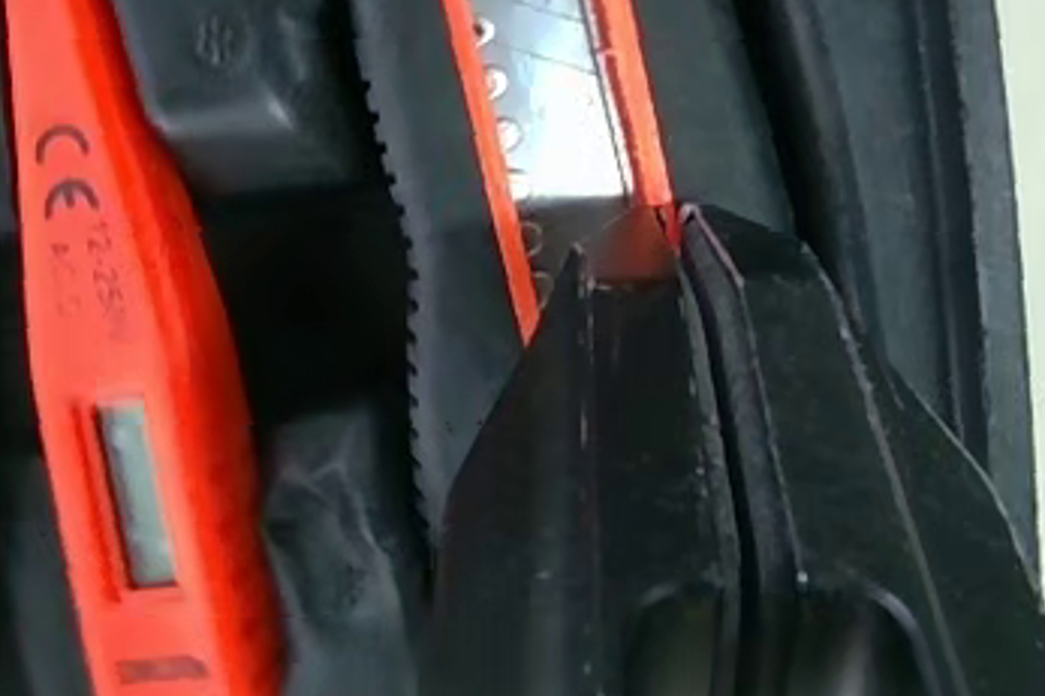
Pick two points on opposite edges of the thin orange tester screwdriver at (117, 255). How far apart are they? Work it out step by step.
Actual size ≈ 1.3 cm
Edges: (26, 271), (198, 242)
Size in the image = √((198 - 26)² + (271 - 242)²) = 174 px
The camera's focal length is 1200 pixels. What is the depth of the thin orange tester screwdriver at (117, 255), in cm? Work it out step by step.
Distance = focal length · actual size / size in the image = 1200 · 1.3 / 174 = 9.0 cm
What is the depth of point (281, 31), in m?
0.095
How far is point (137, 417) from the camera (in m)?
0.095
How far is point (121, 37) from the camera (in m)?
0.096
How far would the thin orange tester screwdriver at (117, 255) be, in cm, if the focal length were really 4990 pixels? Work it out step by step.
Distance = focal length · actual size / size in the image = 4990 · 1.3 / 174 = 37.3 cm
